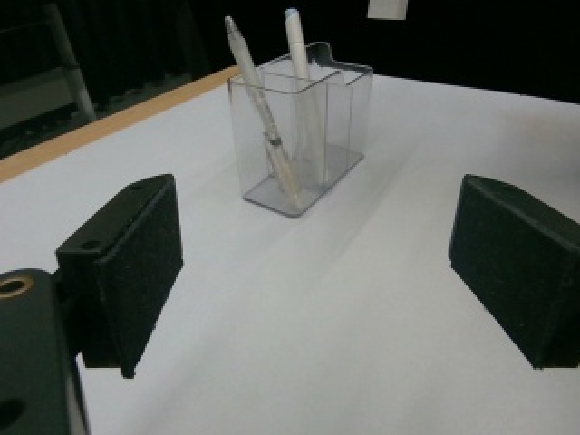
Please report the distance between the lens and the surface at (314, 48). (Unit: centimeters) The camera is 35.6 cm from the surface at (314, 48).
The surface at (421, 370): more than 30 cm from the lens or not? no
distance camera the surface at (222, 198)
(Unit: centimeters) Looks like 34.5 cm.
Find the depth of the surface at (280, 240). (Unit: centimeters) 29.7 cm or so.
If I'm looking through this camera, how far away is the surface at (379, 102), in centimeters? 51.0 cm.
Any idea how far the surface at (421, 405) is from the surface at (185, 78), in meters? approx 2.960 m
